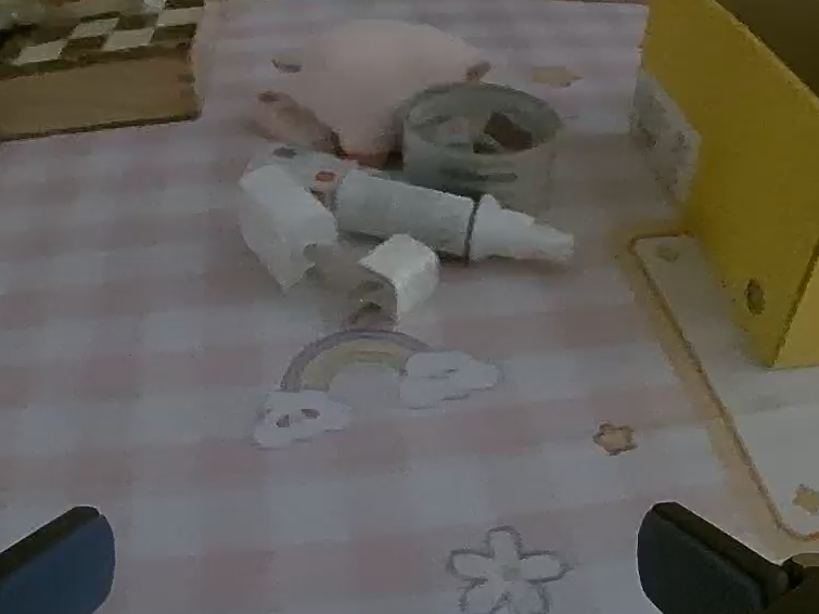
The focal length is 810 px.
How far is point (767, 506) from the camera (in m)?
0.282
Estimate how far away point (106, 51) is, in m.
0.479
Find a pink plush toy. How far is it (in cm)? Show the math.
Pixel: (348, 89)
Edges: (300, 144), (433, 28)
Apparent size = √((433 − 300)² + (144 − 28)²) = 176 px
True size ≈ 10.2 cm
Depth = focal length × true size / apparent size = 810 × 10.2 / 176 = 46.9 cm
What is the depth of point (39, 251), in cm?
40.2
